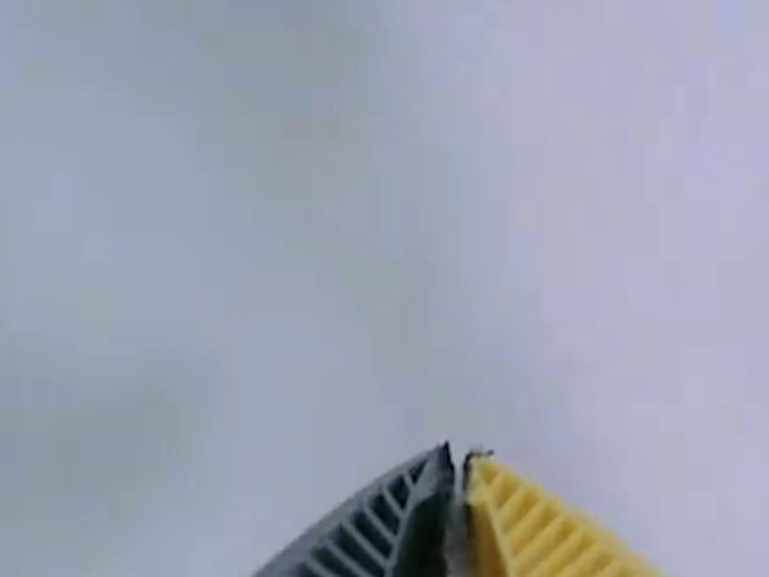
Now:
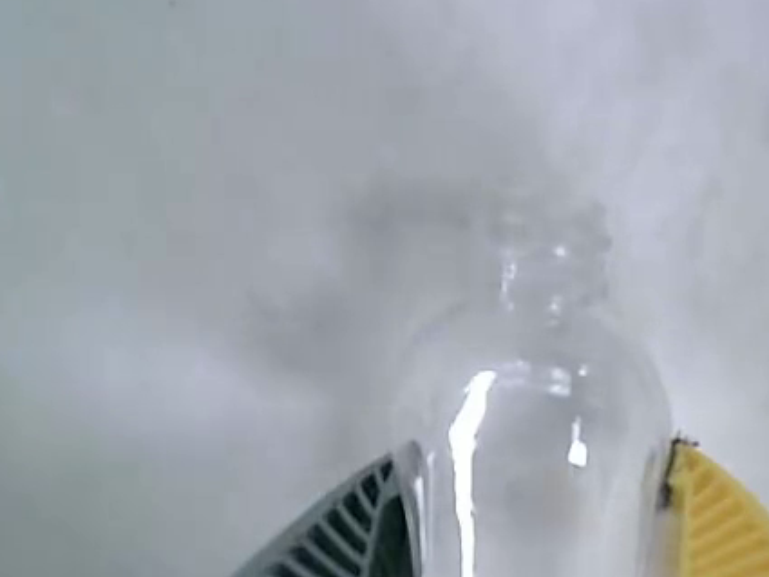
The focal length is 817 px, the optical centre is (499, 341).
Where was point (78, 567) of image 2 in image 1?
out of view
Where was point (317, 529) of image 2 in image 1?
on the gripper
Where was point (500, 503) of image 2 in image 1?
out of view
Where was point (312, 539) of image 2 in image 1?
on the gripper
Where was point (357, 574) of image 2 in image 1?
on the gripper
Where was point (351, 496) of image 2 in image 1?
on the gripper
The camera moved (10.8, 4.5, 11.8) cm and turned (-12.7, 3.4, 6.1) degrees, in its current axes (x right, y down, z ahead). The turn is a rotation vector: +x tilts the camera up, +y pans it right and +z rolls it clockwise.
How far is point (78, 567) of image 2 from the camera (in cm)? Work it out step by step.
In image 1: out of view, so can't triangulate
Depth: about 14.2 cm
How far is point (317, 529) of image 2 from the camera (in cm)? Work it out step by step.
In image 1: it moves with the camera, so can't triangulate
Depth: about 10.5 cm
